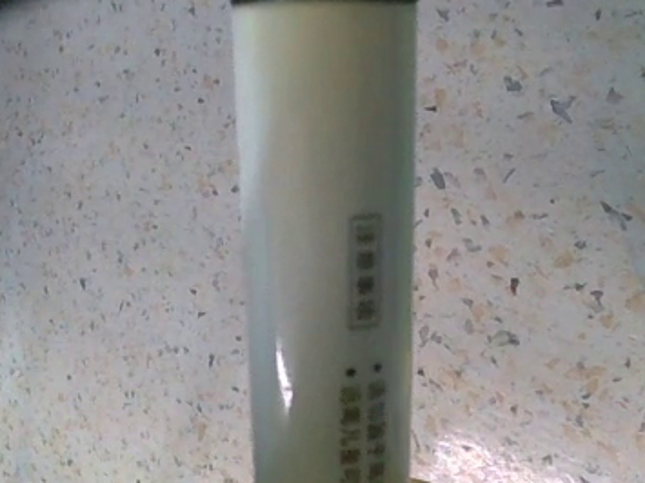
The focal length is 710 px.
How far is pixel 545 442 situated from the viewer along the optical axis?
15.0 cm

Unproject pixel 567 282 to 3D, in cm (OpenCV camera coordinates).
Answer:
(5.0, 0.8, 14.4)

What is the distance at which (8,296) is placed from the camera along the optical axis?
305 mm

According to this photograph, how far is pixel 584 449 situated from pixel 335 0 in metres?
0.12

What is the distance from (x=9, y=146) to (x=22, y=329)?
0.251ft

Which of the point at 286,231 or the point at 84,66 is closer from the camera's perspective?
the point at 286,231

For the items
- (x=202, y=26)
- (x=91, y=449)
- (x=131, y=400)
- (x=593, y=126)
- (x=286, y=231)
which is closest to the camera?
(x=286, y=231)

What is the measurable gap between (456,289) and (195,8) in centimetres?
11.6

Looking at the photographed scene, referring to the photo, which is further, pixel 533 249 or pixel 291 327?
pixel 533 249

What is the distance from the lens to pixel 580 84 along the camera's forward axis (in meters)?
0.14

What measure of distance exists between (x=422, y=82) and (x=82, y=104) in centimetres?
14.3

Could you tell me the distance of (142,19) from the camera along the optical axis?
0.23 m

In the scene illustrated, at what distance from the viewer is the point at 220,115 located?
208 mm

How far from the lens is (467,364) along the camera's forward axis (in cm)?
16.1

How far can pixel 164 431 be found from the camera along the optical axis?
239 millimetres

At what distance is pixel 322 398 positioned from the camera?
0.202ft

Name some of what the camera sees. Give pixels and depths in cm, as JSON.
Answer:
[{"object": "white-barrelled pen", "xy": [311, 284], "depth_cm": 5.9}]

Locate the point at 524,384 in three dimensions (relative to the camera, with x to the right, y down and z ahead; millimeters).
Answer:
(43, 31, 152)
